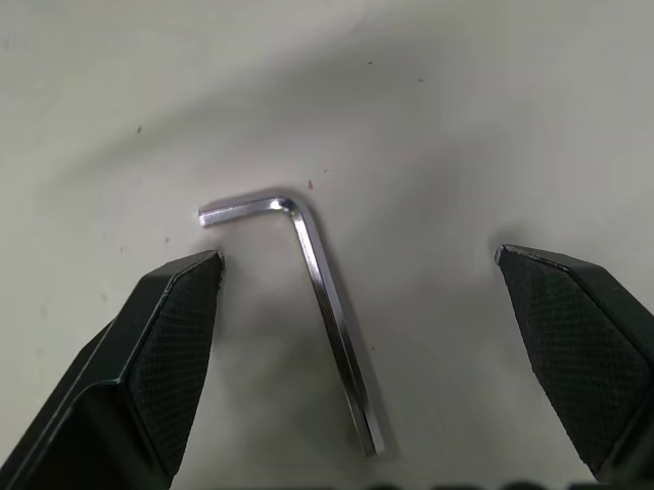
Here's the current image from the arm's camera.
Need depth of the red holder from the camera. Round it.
I don't see the red holder anywhere in the frame.
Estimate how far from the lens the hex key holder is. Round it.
No hex key holder in view, so I can't say.
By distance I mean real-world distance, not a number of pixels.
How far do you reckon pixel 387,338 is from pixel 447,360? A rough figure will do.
~16 millimetres
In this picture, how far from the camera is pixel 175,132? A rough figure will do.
~118 millimetres
